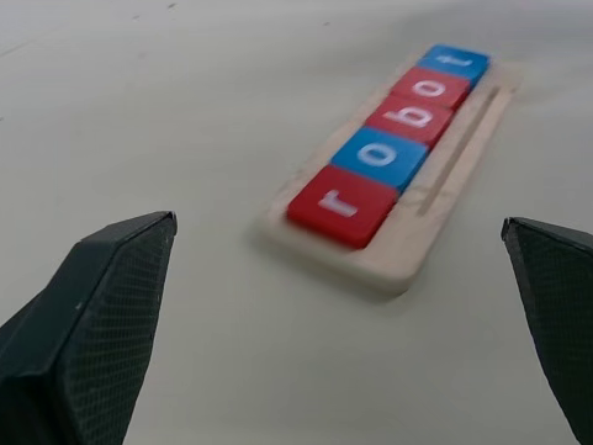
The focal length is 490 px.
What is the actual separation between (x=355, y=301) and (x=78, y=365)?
0.369ft

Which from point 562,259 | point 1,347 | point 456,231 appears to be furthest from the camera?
point 456,231

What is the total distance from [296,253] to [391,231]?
0.035 m

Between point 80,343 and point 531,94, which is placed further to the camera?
point 531,94

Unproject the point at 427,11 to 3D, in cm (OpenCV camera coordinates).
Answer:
(8.6, -14.0, 31.1)

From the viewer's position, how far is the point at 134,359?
0.081 metres

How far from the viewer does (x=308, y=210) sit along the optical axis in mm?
174

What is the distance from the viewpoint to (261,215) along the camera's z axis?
19.3cm

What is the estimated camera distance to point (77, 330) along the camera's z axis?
0.062 m

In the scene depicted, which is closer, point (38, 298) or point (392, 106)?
point (38, 298)

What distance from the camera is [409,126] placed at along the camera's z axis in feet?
0.679

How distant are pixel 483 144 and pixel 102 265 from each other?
0.183m

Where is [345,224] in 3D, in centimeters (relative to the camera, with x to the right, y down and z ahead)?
(1.7, 0.1, 17.0)

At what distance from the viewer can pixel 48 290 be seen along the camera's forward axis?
65 millimetres

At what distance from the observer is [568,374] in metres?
0.079

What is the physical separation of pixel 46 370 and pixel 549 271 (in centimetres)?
7.9

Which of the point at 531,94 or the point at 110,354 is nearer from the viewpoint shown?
the point at 110,354

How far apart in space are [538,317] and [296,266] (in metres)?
0.099

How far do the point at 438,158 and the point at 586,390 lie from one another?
13.9 cm

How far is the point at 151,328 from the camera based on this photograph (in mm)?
90

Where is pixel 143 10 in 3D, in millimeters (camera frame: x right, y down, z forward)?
(-110, -153, 342)

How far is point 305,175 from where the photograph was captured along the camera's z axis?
0.194 meters

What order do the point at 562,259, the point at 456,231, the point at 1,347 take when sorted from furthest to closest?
the point at 456,231 > the point at 562,259 > the point at 1,347
